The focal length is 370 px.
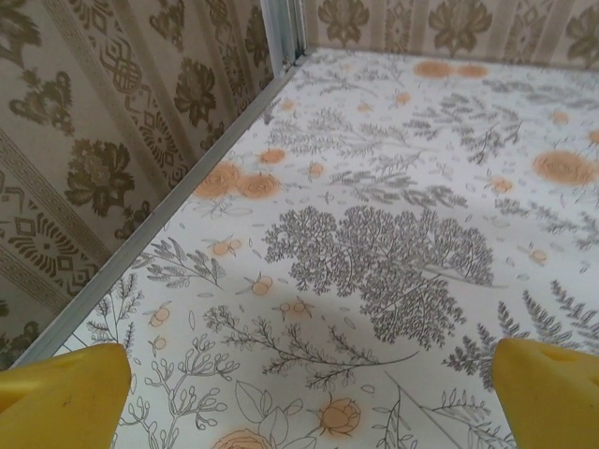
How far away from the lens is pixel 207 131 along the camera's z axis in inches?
16.71

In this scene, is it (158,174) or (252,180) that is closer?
(252,180)

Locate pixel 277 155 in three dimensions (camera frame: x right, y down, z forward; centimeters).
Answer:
(-2.3, -6.3, 33.3)

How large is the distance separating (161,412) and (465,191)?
0.833ft

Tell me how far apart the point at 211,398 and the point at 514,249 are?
8.32 inches

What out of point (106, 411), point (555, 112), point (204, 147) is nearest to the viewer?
point (106, 411)

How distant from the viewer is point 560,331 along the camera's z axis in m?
0.203

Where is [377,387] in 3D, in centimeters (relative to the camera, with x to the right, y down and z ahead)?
(4.0, 8.8, 19.6)

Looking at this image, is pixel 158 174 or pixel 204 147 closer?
pixel 158 174

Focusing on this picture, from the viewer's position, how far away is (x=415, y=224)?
0.264m

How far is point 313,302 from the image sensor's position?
0.765 feet

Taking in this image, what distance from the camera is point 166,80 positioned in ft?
1.159

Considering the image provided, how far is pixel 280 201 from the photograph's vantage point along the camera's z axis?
0.295 meters

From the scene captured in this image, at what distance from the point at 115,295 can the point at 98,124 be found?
0.146 meters

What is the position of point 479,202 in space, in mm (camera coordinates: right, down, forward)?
(131, -17, 270)

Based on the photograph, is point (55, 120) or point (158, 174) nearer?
point (55, 120)

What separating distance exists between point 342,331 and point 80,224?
240 mm

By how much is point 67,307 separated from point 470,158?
1.179 ft

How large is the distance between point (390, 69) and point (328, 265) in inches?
10.62

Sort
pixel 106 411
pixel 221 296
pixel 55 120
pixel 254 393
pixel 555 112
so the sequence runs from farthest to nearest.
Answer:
pixel 555 112
pixel 55 120
pixel 221 296
pixel 254 393
pixel 106 411

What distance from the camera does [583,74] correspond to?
0.358 m

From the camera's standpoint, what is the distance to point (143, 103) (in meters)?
0.336

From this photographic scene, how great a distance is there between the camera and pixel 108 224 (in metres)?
0.333
